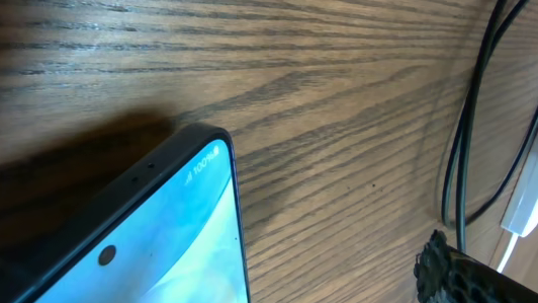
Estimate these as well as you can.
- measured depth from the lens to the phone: 7.0 centimeters
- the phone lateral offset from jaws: 2.7 centimeters left
